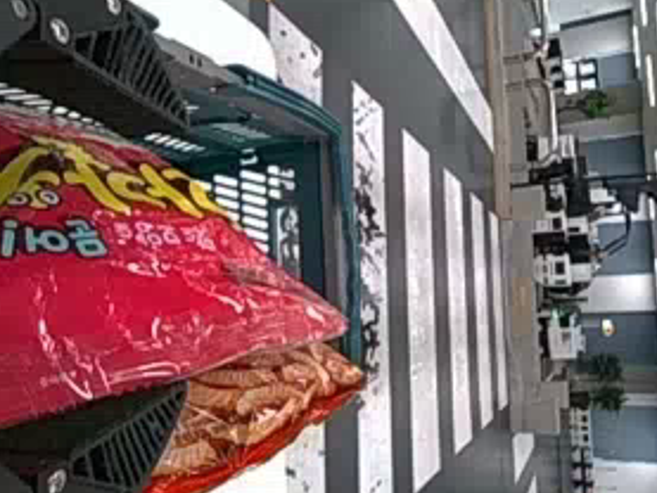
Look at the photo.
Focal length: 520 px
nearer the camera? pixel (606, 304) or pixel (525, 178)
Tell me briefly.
Going with pixel (525, 178).
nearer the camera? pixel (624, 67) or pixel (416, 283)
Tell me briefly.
Going with pixel (416, 283).
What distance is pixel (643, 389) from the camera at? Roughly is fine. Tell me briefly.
The depth is 1205 centimeters.
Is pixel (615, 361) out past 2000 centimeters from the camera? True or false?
False.
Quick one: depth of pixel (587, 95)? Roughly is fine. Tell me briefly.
1280 centimeters, roughly.
